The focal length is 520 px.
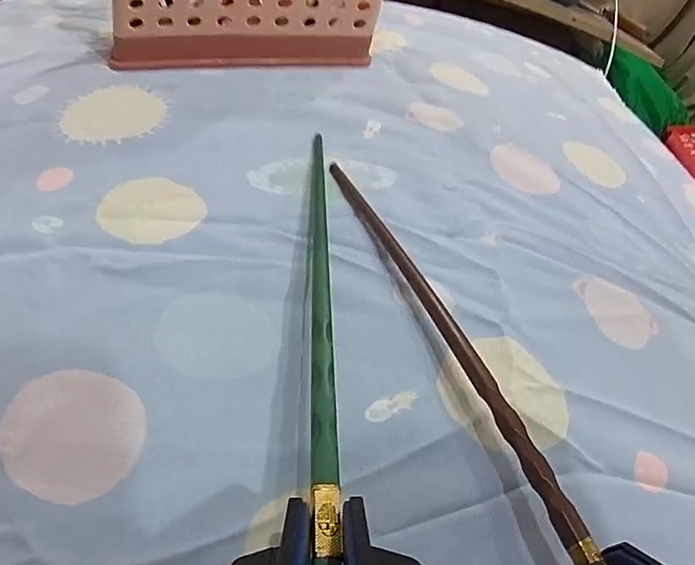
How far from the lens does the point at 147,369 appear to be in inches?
6.33

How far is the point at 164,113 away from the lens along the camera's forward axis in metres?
0.270

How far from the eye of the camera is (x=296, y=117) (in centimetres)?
28.7

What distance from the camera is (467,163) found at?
29.1 centimetres

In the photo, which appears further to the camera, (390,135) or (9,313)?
(390,135)

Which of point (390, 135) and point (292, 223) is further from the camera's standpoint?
point (390, 135)

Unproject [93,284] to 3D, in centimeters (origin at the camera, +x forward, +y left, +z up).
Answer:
(18.0, 9.5, 0.2)

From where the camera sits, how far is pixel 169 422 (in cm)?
15.0

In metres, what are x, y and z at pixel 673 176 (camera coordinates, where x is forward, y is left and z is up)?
(0.389, -0.286, 0.107)

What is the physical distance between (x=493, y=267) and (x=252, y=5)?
8.97 inches

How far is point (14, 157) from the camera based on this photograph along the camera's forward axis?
225 millimetres

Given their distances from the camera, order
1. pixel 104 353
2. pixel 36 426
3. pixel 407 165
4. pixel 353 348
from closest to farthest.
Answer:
1. pixel 36 426
2. pixel 104 353
3. pixel 353 348
4. pixel 407 165

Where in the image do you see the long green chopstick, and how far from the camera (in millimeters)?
[322, 354], 168 millimeters

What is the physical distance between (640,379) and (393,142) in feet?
0.589

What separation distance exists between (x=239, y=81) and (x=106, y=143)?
4.05 inches

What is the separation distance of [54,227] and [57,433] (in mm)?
98

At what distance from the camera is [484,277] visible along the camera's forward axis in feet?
0.742

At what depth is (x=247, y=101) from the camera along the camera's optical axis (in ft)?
0.956
